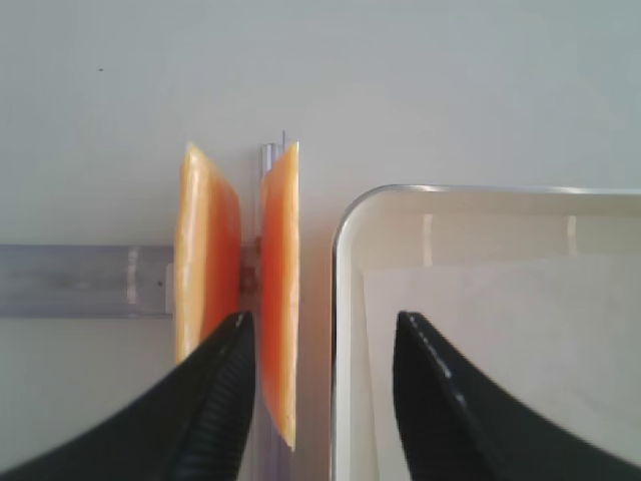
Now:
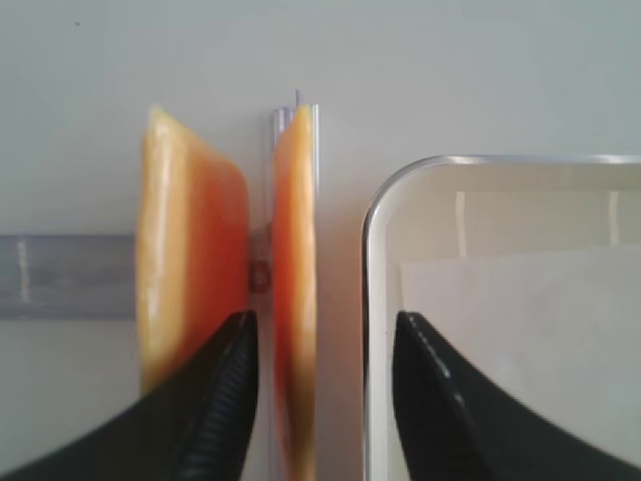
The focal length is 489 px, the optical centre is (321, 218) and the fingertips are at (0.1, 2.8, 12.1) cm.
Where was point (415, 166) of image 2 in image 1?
[377, 191]
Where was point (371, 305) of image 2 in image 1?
[338, 305]
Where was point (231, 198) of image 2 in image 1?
[231, 216]
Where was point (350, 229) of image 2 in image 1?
[320, 242]
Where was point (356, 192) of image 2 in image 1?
[326, 211]
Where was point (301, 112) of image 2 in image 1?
[292, 146]
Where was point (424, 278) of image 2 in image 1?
[382, 283]
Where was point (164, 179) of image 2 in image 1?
[194, 199]
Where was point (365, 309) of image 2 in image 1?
[333, 308]
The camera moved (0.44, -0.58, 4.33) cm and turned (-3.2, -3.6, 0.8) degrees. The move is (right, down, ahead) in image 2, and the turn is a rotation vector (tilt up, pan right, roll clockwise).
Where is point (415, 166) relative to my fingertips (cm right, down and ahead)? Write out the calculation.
Same point in image 1: (377, 191)
Lens distortion: small, but the point shifts too little to triangulate reliably
Depth ≈ 17.4 cm
Right of the camera = (x - centre x) * depth / focal length = (415 - 321) * 17.4 / 489 = 3.3 cm
Down from the camera = (y - centre y) * depth / focal length = (166 - 218) * 17.4 / 489 = -1.9 cm
From the fingertips = (right, down, depth) - fingertips = (3.3, -1.9, 17.4) - (0.1, 2.8, 12.1) = (3.2, -4.7, 5.3) cm
Would the fingertips close on that exact spot? no
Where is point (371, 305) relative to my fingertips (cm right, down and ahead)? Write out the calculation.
Same point in image 1: (338, 305)
Lens distortion: small
With the camera's turn undone = (338, 305) rotated by (3.2, 3.6, -0.8) degrees = (370, 277)
Parallax in y = 277 - 305 = -28 px
Pixels from centre = 277 - 218 = 59 px
Depth = (focal length * move down - pixels from centre * move ahead) / parallax = (489 * (-0.58) - 59 * 4.33) / (-28) = (-283.62 - 255.47) / (-28) = -539.09 / (-28) = 19.3 cm
Right of the camera = (x - centre x) * depth / focal length = (371 - 321) * 19.3 / 489 = 2.0 cm
Down from the camera = (y - centre y) * depth / focal length = (305 - 218) * 19.3 / 489 = 3.4 cm
From the fingertips = (right, down, depth) - fingertips = (2.0, 3.4, 19.3) - (0.1, 2.8, 12.1) = (1.9, 0.6, 7.2) cm
Would the fingertips close on that exact spot? no
